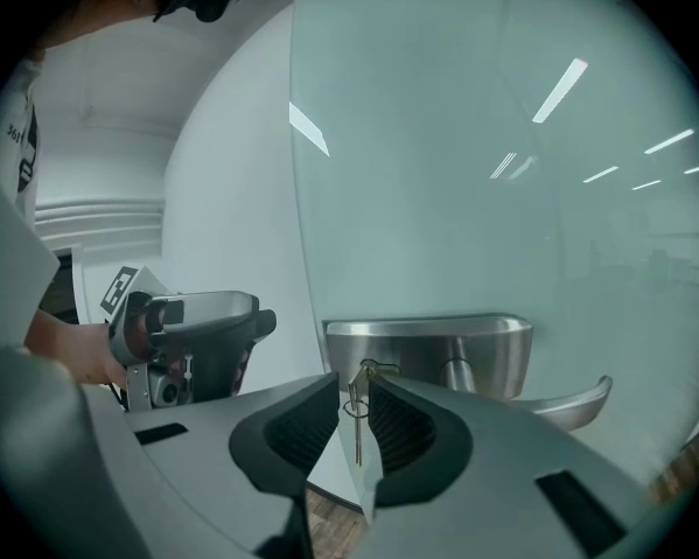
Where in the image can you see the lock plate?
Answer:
(427, 354)
